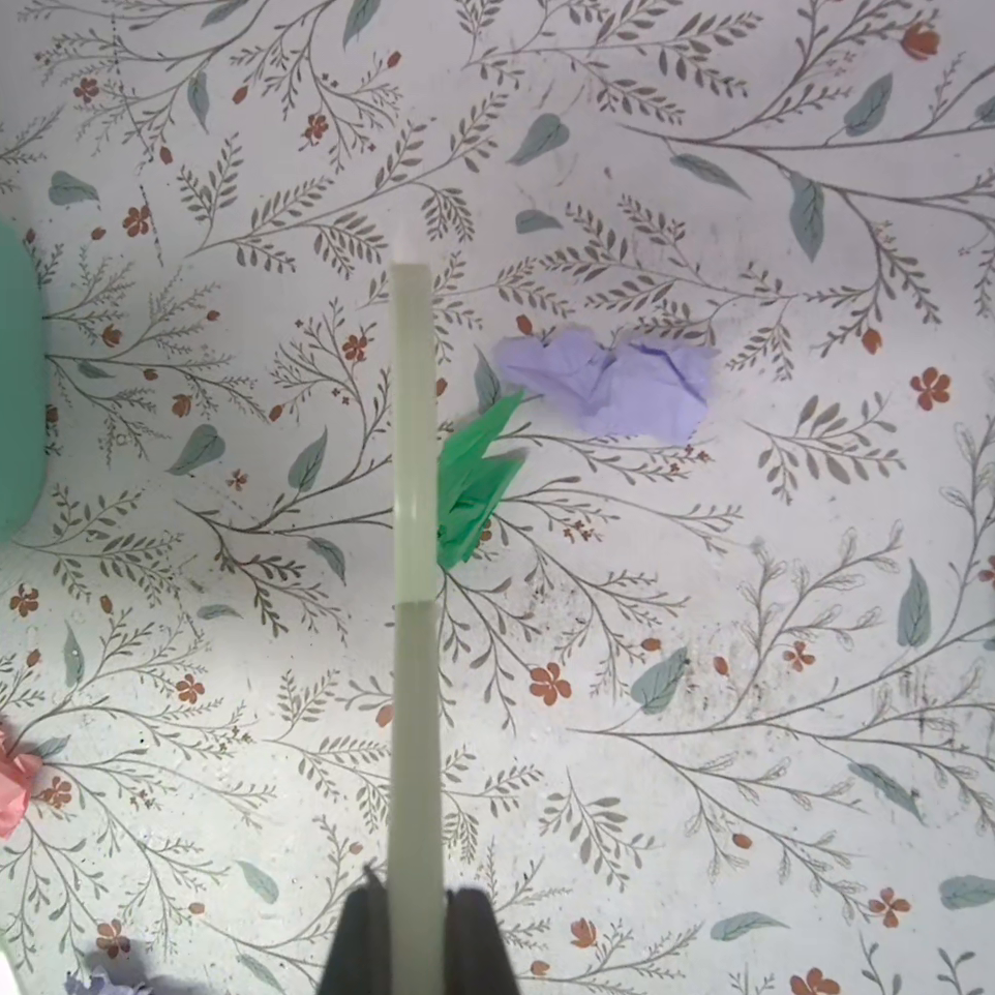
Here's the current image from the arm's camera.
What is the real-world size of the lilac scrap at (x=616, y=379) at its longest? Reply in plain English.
The maximum extent of the lilac scrap at (x=616, y=379) is roughly 0.095 meters.
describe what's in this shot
A wrist or gripper camera view of a white surface printed with leaves and flowers, with a pale upright strip in the middle, crumpled lilac, green and coral scraps, and part of a teal object at the left edge.
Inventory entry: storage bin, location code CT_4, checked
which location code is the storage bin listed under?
CT_4
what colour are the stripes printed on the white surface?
no stripes, it's a leaf and flower print
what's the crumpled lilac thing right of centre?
looks like a scrap of paper
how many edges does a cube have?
12
